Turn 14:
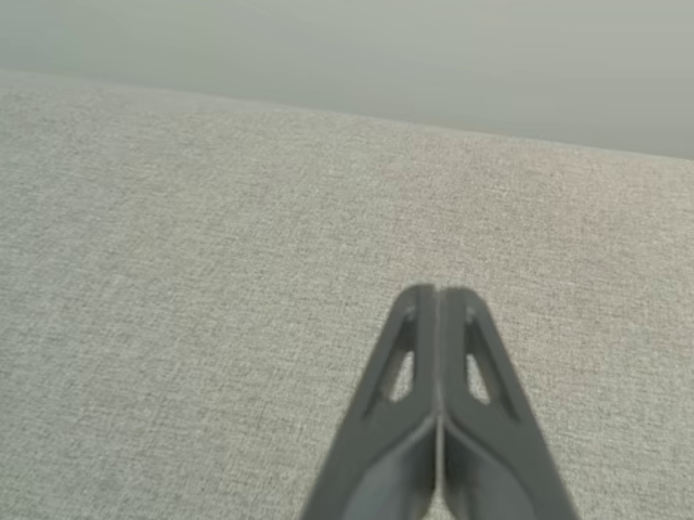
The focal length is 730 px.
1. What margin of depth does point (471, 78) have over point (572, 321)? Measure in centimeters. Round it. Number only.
34
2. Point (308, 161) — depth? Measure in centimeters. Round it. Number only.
40
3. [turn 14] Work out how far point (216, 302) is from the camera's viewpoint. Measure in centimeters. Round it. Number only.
31
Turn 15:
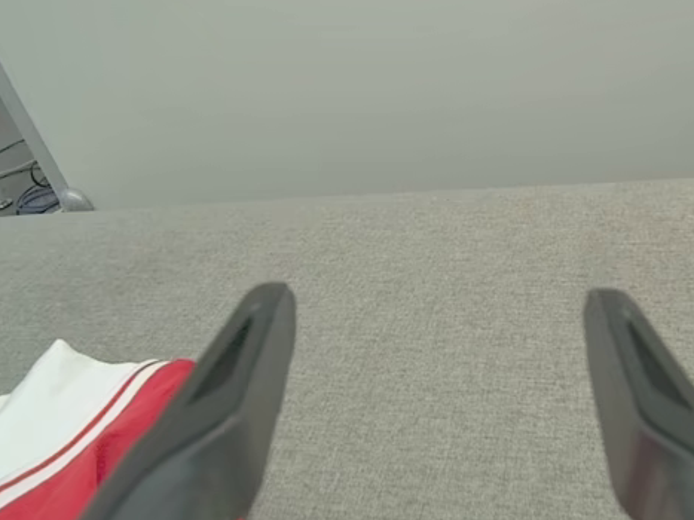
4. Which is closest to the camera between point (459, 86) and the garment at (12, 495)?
garment at (12, 495)
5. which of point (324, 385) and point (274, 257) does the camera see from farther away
point (274, 257)
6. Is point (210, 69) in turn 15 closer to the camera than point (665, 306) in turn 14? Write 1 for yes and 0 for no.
0
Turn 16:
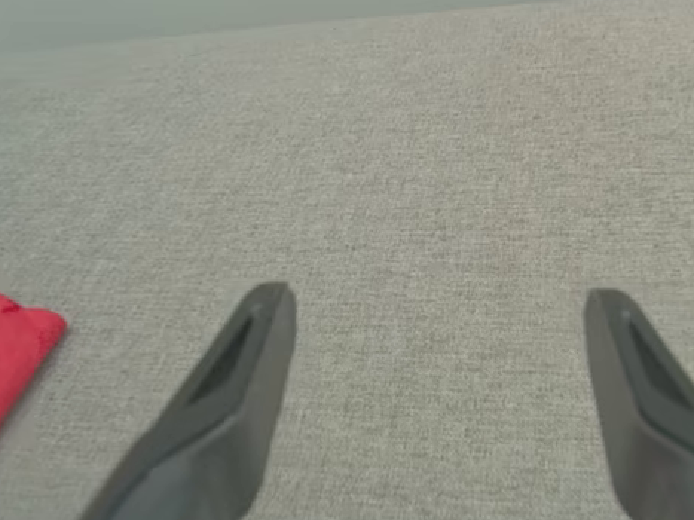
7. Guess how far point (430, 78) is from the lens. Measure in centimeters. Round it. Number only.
32
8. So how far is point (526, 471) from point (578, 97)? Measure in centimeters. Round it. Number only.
16
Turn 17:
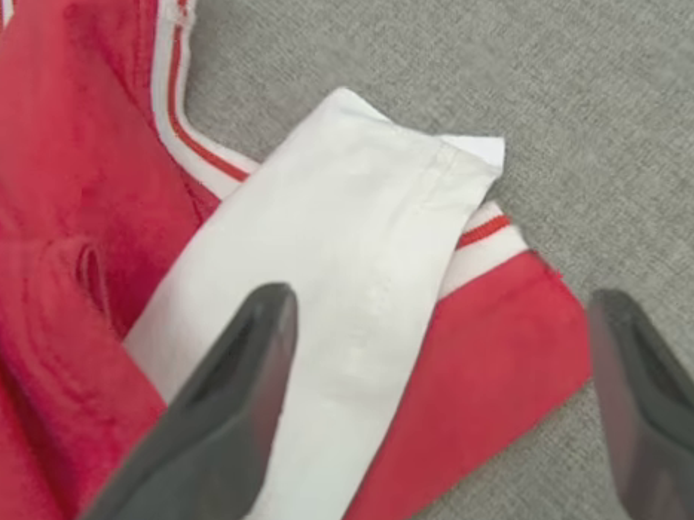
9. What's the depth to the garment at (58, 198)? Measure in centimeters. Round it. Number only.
18
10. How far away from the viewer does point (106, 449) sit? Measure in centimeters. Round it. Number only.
15
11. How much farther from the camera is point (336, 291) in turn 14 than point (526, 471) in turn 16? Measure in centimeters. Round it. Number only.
13
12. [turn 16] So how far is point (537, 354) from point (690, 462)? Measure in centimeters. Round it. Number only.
13
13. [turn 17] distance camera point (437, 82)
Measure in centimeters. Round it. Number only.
21
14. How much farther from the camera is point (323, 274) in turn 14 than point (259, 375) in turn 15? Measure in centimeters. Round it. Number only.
23
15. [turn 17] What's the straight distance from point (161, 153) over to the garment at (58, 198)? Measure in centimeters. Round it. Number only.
3
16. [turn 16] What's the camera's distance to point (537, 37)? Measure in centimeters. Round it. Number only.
34
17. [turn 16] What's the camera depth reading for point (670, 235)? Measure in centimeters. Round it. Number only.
22
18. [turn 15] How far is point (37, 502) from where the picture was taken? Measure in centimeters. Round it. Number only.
28
